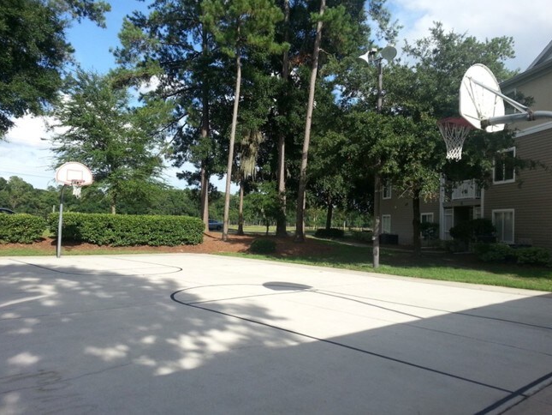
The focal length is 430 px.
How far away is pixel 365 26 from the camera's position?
2856 cm

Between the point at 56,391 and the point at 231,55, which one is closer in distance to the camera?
the point at 56,391

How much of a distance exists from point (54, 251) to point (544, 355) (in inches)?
736

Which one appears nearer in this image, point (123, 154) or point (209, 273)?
point (209, 273)

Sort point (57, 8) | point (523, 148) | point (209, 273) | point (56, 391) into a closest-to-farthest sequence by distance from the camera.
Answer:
point (56, 391)
point (209, 273)
point (523, 148)
point (57, 8)

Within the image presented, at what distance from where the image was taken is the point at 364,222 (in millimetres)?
70486

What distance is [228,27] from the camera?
24316mm

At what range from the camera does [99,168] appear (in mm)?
23181

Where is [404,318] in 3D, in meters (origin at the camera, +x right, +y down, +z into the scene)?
(2.13, 1.84, 7.06)

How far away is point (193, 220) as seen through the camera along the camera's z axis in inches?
944

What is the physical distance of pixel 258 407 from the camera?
11.7ft

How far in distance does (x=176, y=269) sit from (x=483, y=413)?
11.1 meters

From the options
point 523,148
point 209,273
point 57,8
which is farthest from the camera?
point 57,8

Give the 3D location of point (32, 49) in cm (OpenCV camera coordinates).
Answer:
(-1201, -780, 2103)

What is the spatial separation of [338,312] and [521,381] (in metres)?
3.33

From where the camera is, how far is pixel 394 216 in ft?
105

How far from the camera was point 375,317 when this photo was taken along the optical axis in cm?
706

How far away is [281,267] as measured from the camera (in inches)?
601

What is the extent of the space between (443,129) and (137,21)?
2601 centimetres

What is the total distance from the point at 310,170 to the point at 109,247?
10645 mm

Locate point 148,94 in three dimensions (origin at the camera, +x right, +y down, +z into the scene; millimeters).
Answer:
(-8856, -7812, 29556)

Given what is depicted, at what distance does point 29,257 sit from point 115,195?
25.5 ft

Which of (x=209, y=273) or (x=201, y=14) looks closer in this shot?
(x=209, y=273)
